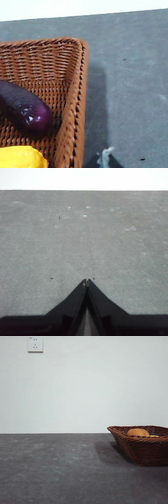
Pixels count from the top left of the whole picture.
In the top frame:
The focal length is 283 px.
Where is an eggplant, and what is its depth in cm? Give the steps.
Position in the image: (16, 105)
Opposite edges: (5, 116), (29, 91)
Apparent size = √((29 − 5)² + (116 − 91)²) = 35 px
Physical size ≈ 3.8 cm
Depth = focal length × physical size ÷ apparent size = 283 × 3.8 ÷ 35 = 30.7 cm
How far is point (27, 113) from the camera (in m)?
0.294
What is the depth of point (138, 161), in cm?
29.0
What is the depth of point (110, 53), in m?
0.514
